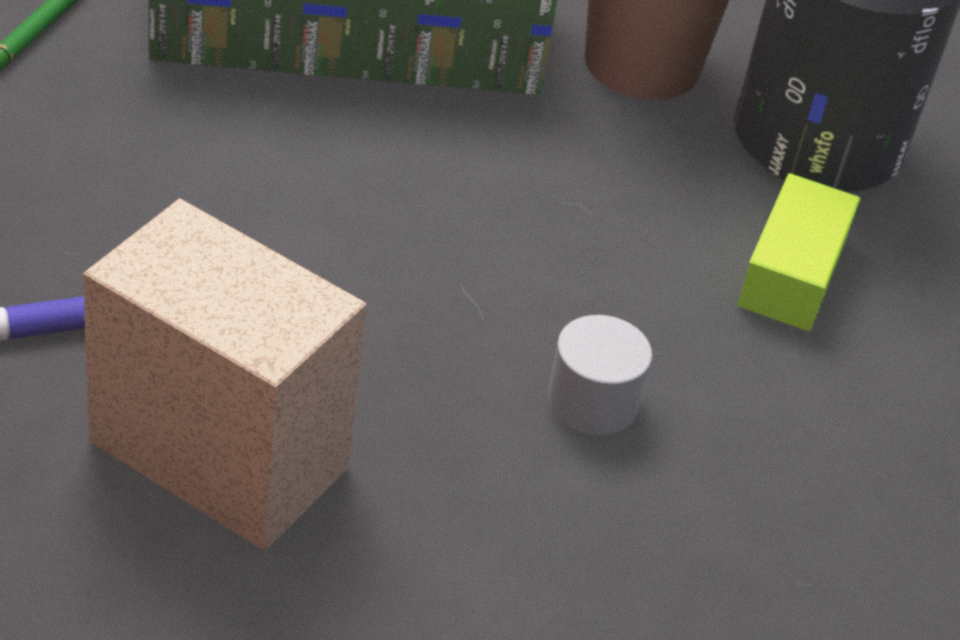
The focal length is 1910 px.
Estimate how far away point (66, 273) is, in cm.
76.7
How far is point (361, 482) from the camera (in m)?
0.709
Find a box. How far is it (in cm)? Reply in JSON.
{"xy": [221, 370], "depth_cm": 63.2}
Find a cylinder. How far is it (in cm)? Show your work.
Position in the image: (599, 374)
Opposite edges: (586, 432), (612, 317)
Span in pixels = √((612 − 586)² + (432 − 317)²) = 118 px
Physical span ≈ 4.6 cm
Distance from the camera = focal length × physical span / span in pixels = 1910 × 4.6 / 118 = 74.5 cm
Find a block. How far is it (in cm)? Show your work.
Position in the image: (798, 252)
Opposite edges: (761, 237), (835, 266)
Span in pixels = √((835 − 761)² + (266 − 237)²) = 79 px
Physical span ≈ 3.2 cm
Distance from the camera = focal length × physical span / span in pixels = 1910 × 3.2 / 79 = 77.4 cm
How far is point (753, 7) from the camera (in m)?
0.958
